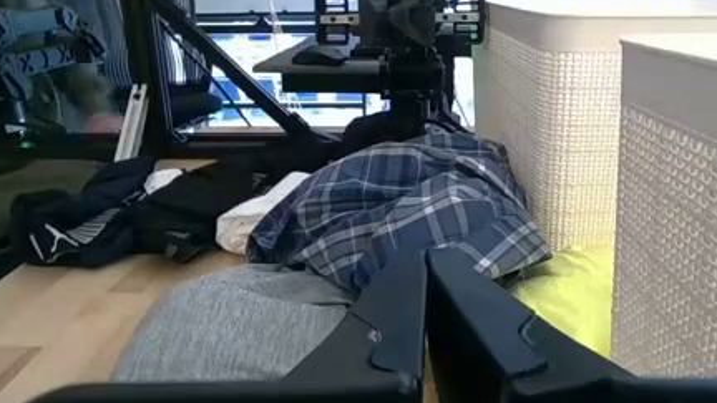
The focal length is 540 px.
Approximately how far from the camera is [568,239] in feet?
1.36

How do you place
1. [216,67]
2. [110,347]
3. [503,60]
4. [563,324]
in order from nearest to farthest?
1. [563,324]
2. [110,347]
3. [503,60]
4. [216,67]

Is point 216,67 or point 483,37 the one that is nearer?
point 483,37

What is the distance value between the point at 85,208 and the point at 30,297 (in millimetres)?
96

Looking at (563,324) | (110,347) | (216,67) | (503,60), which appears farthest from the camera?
(216,67)

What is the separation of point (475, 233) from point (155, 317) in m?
0.20

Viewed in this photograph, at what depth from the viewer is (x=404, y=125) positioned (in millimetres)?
705

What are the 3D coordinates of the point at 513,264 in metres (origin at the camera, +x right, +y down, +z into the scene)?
(0.096, 0.039, 0.330)

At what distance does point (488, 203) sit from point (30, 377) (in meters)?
0.32

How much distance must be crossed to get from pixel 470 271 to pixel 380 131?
62.4 cm

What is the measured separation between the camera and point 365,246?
1.160ft

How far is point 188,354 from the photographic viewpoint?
30.6 cm

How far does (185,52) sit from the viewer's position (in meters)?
0.79

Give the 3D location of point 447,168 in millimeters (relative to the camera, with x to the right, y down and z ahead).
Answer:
(66, -25, 392)

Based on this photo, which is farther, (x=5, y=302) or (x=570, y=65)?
(x=5, y=302)

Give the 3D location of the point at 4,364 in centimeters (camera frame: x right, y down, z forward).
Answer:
(-24.1, 11.0, 37.9)

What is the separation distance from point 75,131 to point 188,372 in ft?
2.20

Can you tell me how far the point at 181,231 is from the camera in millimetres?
495

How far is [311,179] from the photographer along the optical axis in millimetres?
417

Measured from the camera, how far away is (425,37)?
536 millimetres

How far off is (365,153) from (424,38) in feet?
0.63

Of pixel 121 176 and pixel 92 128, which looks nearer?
pixel 121 176

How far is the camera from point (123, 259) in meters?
0.52
